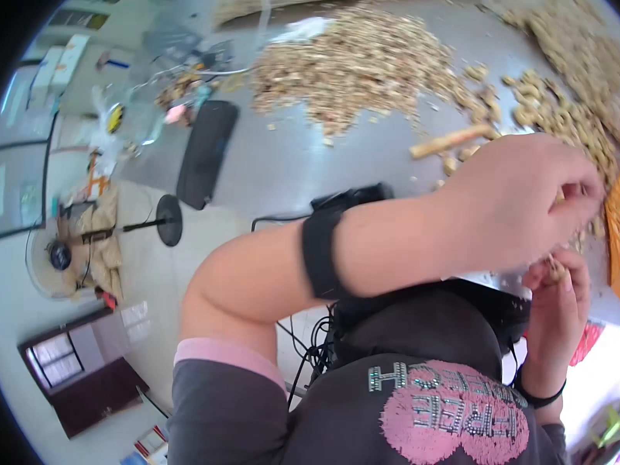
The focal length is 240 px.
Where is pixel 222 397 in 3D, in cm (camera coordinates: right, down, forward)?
(-6.2, 10.8, 12.4)

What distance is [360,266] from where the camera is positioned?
0.124 meters

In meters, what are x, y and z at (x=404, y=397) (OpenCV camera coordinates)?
(0.075, 0.135, 0.150)

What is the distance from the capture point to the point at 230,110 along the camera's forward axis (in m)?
0.303

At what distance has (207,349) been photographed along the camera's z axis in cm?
13.8

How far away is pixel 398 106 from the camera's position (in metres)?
0.215

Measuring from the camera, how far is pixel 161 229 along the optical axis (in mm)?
1434

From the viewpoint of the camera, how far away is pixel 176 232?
1387 mm

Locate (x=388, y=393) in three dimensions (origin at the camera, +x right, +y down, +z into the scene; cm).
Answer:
(6.3, 13.6, 16.0)

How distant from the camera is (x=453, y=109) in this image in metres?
0.195

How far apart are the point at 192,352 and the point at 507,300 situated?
42.7 centimetres

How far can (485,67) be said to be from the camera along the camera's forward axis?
6.56 inches

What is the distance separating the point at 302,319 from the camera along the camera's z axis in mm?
1055
